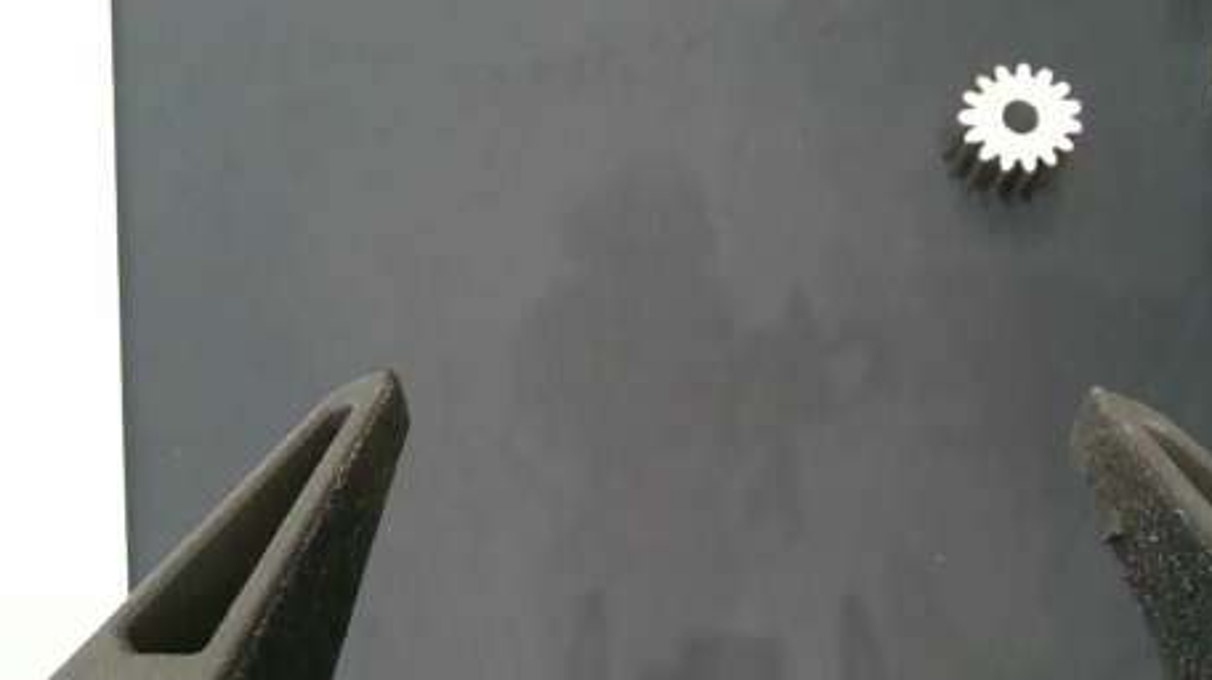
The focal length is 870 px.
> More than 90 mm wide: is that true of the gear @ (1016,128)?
nope
